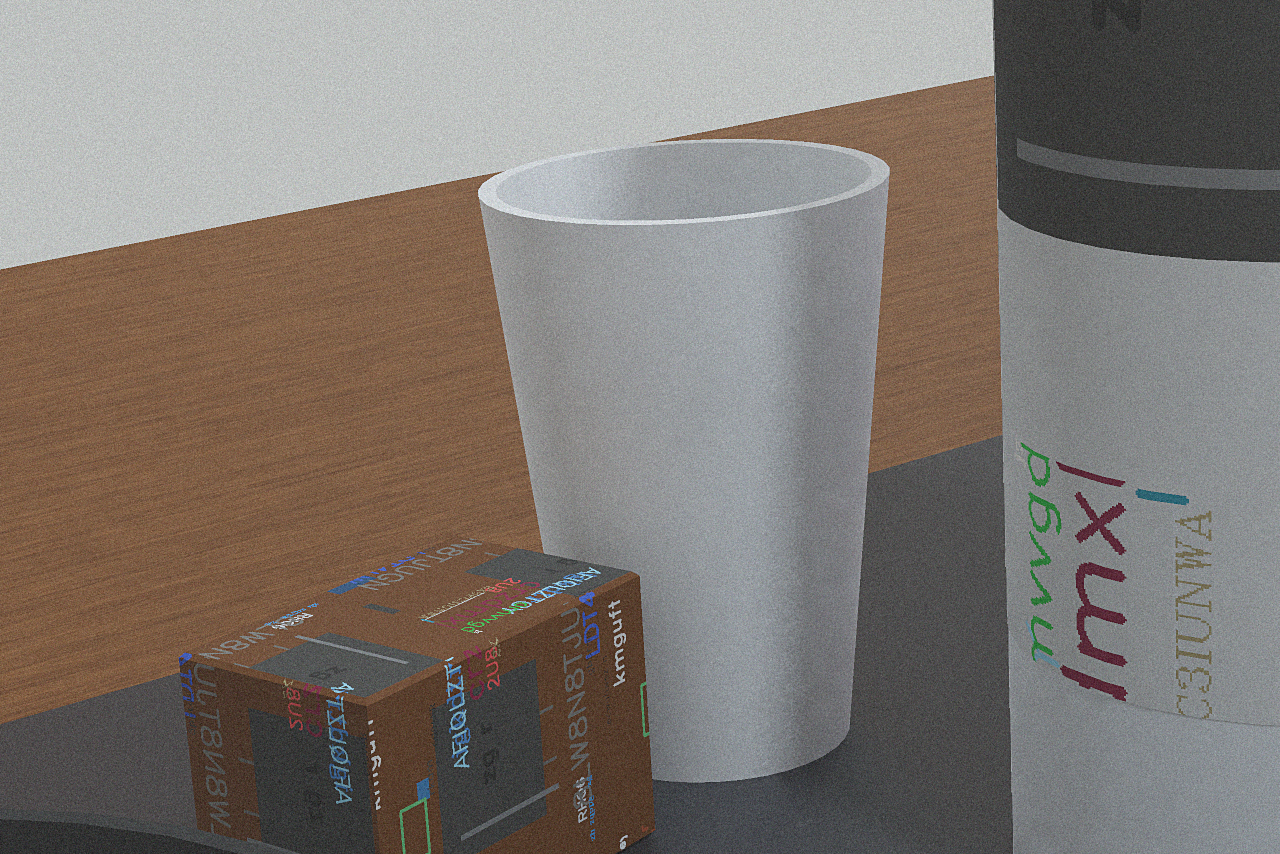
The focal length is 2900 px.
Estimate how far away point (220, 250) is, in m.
4.98
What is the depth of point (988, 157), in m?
5.36
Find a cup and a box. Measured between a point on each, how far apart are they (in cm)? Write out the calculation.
Cup: at (705, 417), depth: about 46.2 cm
Box: at (431, 712), depth: about 42.0 cm
Gap in the image plane: about 5.9 cm
Depth gap = 46.2 - 42.0 = 4.2 cm
Total distance = sqrt(gap in the image plane^2 + depth gap^2) = sqrt(5.9^2 + 4.2^2) = 7.2 cm
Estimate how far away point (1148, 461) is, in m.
0.39
